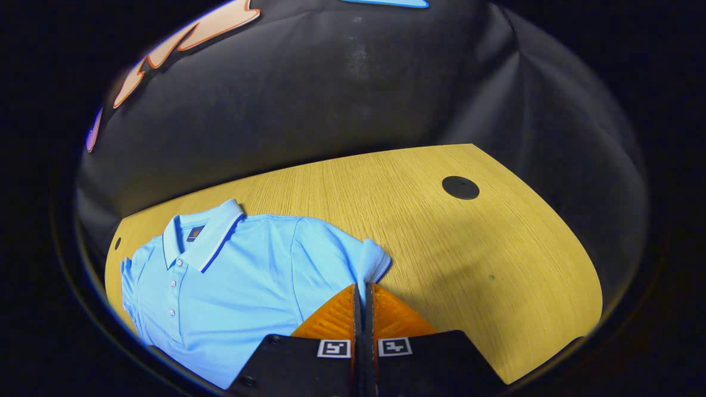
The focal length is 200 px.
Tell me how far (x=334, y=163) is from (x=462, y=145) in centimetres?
26.2

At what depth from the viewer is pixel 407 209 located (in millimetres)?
200

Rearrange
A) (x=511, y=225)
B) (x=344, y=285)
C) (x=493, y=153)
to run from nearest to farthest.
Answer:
(x=344, y=285) → (x=511, y=225) → (x=493, y=153)

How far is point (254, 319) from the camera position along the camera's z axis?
4.41 inches

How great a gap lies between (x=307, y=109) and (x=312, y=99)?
21 mm

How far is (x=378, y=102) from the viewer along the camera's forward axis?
10.64 inches

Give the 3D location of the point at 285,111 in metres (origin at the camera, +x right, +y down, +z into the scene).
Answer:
(-0.101, -0.148, 0.242)

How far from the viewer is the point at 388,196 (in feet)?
0.726

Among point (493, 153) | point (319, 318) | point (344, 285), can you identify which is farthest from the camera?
point (493, 153)

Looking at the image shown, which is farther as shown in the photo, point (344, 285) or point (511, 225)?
point (511, 225)

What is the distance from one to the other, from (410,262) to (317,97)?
10.61 inches

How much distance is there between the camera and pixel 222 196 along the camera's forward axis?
255 millimetres

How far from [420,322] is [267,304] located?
0.124m

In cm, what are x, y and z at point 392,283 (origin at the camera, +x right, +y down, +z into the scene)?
(3.1, 7.8, 13.6)

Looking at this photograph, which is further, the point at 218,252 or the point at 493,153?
the point at 493,153

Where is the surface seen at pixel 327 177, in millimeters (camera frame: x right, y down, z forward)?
(-35, -33, 262)

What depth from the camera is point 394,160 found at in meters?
0.287

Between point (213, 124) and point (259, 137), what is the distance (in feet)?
0.283

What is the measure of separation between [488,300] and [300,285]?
0.531 ft

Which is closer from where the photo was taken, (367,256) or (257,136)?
(367,256)

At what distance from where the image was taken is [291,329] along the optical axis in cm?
10.5

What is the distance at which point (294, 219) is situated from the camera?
198mm

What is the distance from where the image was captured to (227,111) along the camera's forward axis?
20.9 centimetres
